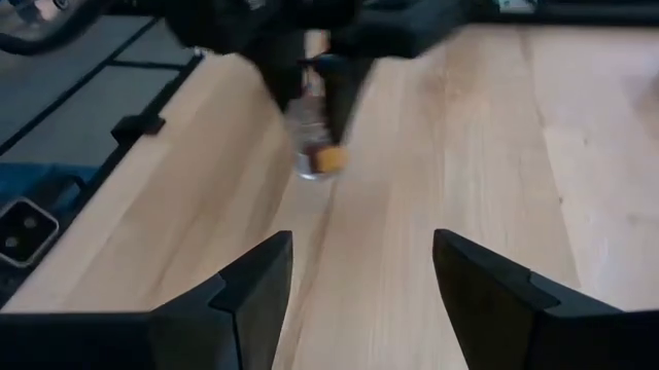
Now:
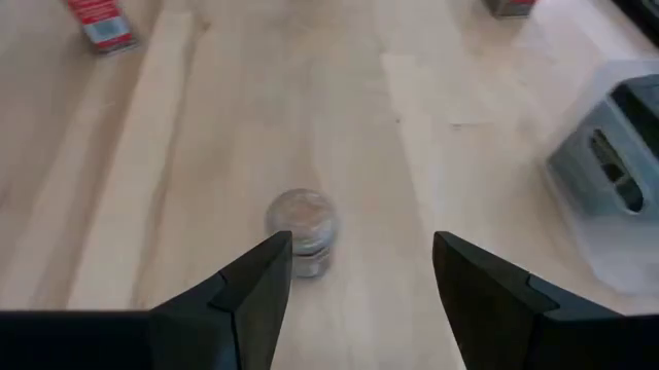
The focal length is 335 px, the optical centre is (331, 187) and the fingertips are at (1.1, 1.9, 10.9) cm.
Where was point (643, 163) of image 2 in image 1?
out of view
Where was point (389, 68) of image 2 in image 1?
[551, 144]
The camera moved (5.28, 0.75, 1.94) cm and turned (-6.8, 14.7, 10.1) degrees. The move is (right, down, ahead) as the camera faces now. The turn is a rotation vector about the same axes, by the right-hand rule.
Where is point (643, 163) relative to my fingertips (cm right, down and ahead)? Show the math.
In image 1: out of view, so can't triangulate
Depth ≈ 18.7 cm
Right of the camera ≈ 17.6 cm
Down from the camera ≈ -1.3 cm
Offset = (right, down, depth) - fingertips = (17.6, -1.3, 18.7) - (1.1, 1.9, 10.9) = (16.5, -3.2, 7.8) cm
Between the fingers? no
